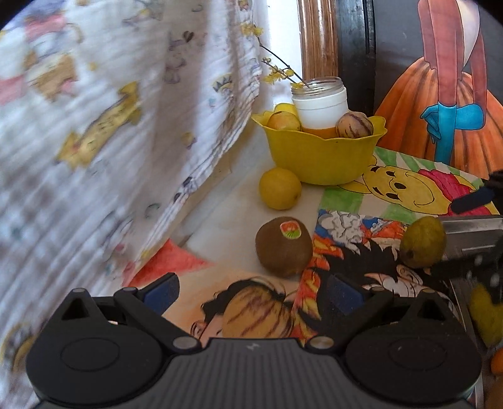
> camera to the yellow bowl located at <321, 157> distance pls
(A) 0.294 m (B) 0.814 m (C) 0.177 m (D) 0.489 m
(A) 0.294 m
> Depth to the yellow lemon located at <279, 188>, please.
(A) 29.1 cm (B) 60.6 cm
(A) 29.1 cm
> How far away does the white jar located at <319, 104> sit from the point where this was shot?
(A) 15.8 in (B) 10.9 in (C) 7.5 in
(B) 10.9 in
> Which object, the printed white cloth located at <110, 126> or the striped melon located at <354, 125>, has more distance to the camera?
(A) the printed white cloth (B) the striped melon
(B) the striped melon
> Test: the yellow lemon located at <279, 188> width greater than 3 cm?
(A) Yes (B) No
(A) Yes
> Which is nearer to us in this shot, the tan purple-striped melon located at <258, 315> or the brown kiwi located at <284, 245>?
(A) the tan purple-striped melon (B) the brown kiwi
(A) the tan purple-striped melon
